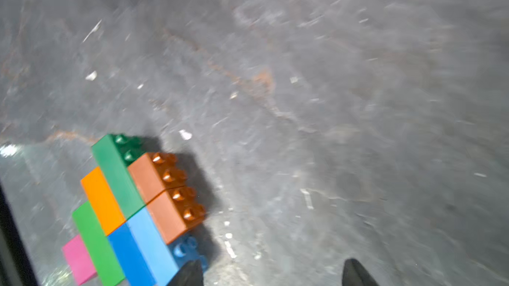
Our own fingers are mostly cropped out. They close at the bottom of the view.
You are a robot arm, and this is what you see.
The TCP must translate sideways to align with the small orange lego brick at (156,175), by 3.4 in left.
The horizontal offset in the image from the tool tip to the green brick at (102,255) is 5.1 in left.
In the pointing direction, the distance still to close between the jaws and the small orange lego brick at (156,175) is 3.5 in.
